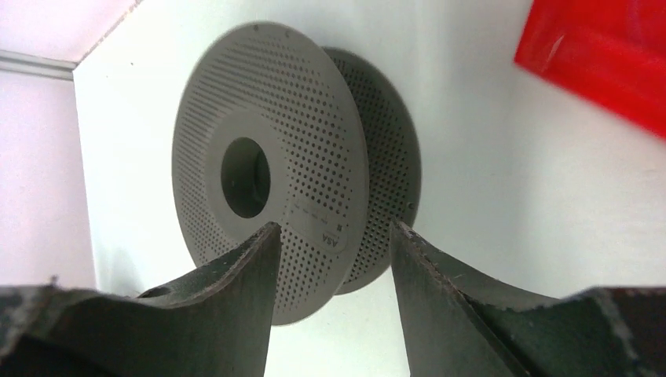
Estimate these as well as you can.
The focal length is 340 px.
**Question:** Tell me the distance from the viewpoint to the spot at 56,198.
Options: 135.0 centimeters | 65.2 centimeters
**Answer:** 65.2 centimeters

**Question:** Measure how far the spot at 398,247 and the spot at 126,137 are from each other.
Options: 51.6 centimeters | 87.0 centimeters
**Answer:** 51.6 centimeters

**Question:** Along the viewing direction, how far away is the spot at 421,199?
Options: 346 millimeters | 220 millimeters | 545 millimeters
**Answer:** 220 millimeters

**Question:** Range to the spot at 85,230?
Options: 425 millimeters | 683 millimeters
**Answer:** 683 millimeters

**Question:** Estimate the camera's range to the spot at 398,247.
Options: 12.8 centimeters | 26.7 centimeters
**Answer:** 12.8 centimeters

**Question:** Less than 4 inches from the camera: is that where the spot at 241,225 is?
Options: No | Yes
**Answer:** No

